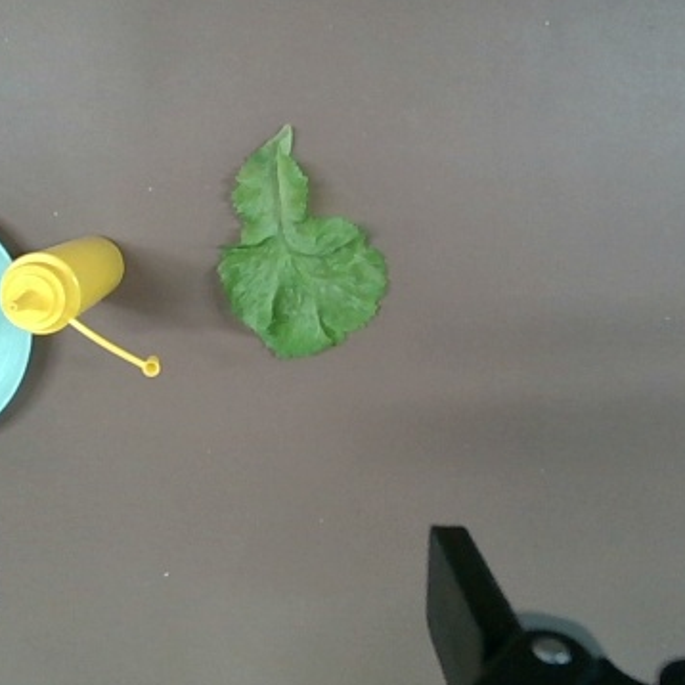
Q: Given the wrist camera frame, should the end effector be moved up or down to point directly at the yellow squeeze bottle @ x=46, y=287?
A: up
Q: Figure out the distance from the fingertips to the green lettuce leaf @ x=303, y=278.
A: 399 millimeters
Q: Is the target, the yellow squeeze bottle @ x=46, y=287, left or right of where the fingers are?
A: left
